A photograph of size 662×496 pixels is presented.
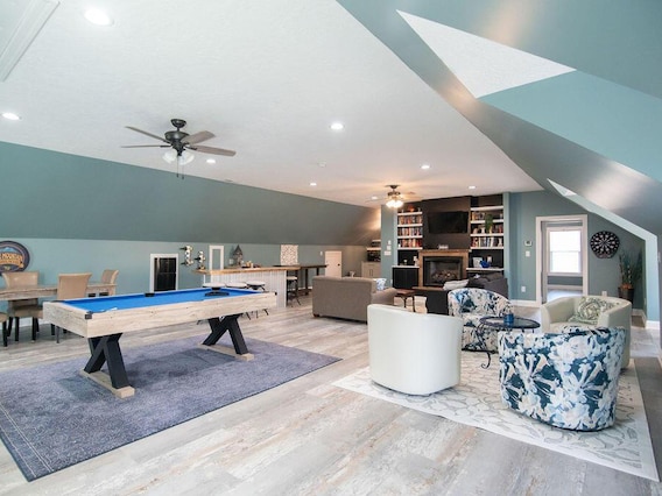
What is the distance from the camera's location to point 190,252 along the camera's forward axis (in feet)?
27.3

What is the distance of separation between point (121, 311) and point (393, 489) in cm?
250

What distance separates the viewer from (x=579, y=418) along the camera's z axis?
108 inches

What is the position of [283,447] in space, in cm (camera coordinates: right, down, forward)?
(-31, 131, 246)

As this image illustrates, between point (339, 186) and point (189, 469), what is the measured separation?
6.43 meters

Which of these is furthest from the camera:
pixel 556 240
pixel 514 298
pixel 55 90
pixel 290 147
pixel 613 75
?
pixel 556 240

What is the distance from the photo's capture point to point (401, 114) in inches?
151

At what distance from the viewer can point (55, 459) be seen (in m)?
2.27

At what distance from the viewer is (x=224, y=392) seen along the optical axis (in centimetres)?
339

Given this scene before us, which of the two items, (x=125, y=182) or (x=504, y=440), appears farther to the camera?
(x=125, y=182)

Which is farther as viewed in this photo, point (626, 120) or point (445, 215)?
point (445, 215)

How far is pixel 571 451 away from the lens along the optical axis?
249 centimetres

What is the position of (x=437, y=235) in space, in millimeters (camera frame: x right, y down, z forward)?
(2745, -318, 9816)

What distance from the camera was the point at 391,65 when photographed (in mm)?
2836

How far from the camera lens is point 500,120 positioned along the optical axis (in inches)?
105

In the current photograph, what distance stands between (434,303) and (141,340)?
4564mm

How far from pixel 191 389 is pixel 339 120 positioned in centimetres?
307

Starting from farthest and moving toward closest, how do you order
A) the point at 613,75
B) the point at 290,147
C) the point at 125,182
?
the point at 125,182
the point at 290,147
the point at 613,75

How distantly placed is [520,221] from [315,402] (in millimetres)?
7749

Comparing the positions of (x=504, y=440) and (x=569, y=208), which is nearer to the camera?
(x=504, y=440)

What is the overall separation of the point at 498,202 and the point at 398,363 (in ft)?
23.5

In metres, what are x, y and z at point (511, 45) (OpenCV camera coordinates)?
(0.75, -0.85, 1.60)

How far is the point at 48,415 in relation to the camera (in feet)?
9.43
